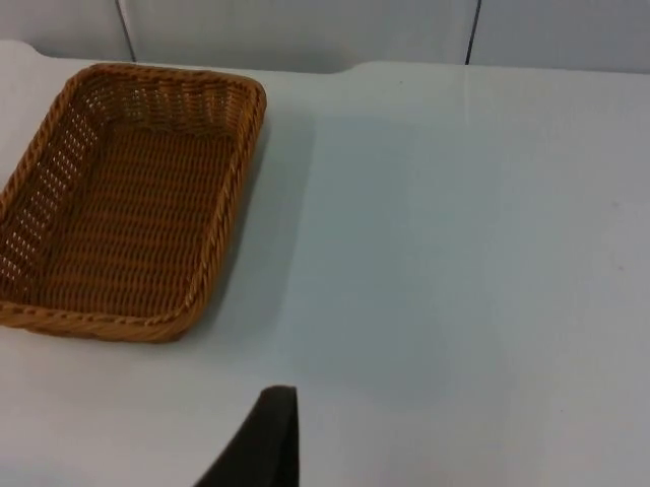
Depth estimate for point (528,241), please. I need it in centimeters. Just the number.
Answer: 55.4
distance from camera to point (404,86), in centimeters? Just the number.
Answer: 68.1
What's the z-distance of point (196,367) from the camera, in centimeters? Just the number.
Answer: 48.6
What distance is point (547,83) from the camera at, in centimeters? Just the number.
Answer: 68.1
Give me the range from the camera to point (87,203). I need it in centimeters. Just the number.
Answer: 57.5
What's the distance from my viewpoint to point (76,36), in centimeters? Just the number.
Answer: 74.2
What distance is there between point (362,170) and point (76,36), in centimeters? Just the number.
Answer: 39.9
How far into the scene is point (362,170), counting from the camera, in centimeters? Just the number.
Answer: 60.7
